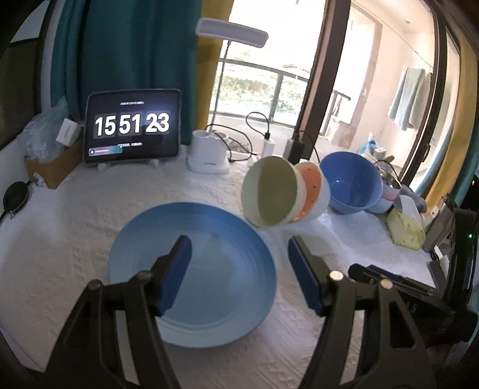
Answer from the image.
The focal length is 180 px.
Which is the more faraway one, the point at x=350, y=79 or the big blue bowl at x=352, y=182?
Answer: It would be the point at x=350, y=79.
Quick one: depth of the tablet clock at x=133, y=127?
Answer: 0.357 m or so.
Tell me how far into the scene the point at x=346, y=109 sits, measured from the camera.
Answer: Depth: 1.880 m.
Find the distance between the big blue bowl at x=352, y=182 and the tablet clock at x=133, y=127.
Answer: Best guess: 0.555 m.
